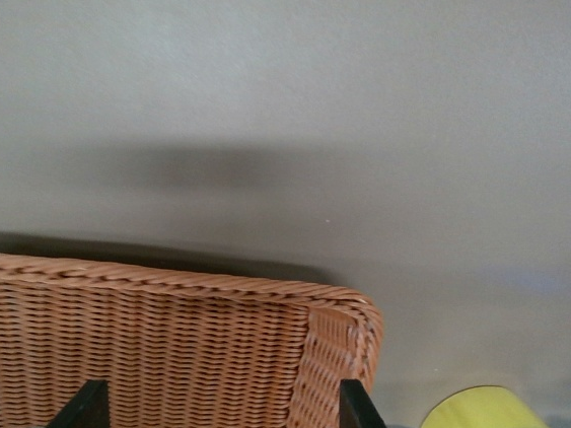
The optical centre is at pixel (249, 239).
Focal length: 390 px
(1) What would the coordinates of the yellow roll be in the camera's reference frame (x right, y down, z forward), in centimeters?
Solution: 20.2, 15.3, 33.5
